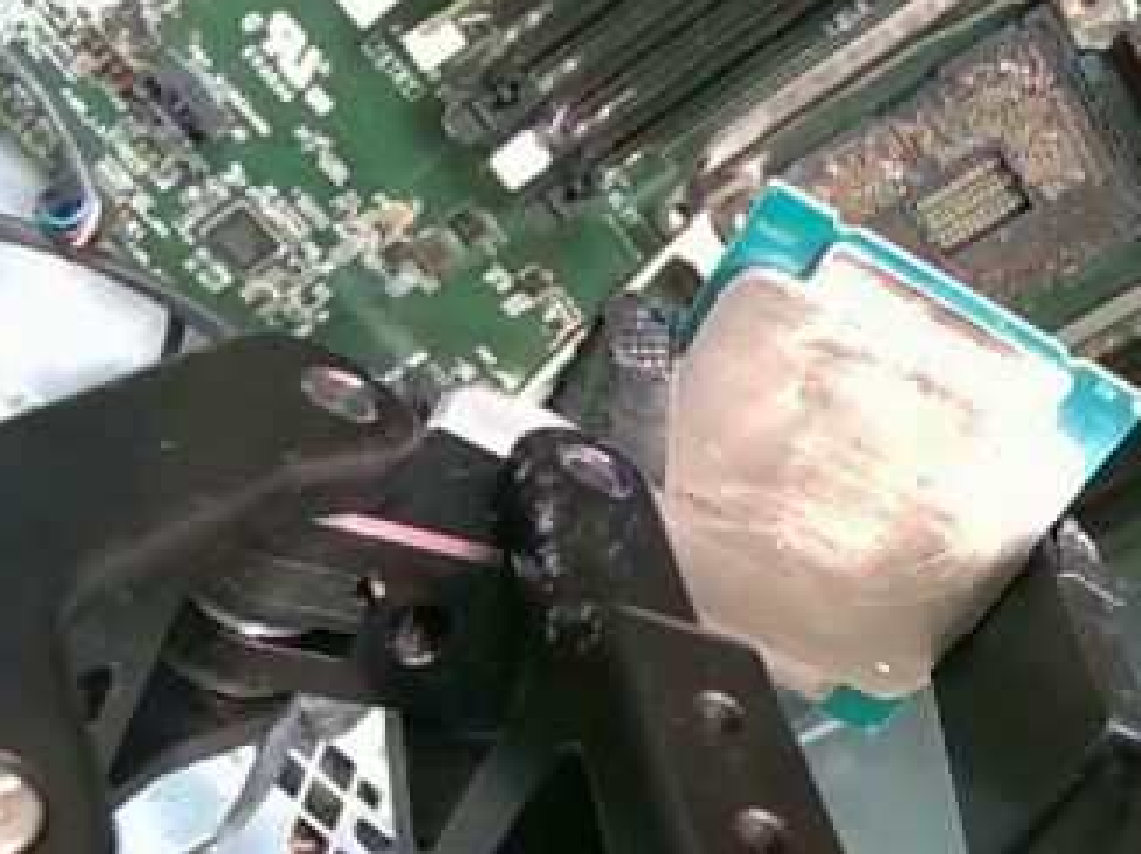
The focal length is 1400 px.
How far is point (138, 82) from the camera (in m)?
0.25
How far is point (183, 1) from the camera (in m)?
0.24
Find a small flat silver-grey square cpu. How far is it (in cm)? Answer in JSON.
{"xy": [873, 495], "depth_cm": 14.1}
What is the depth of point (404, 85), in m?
0.25
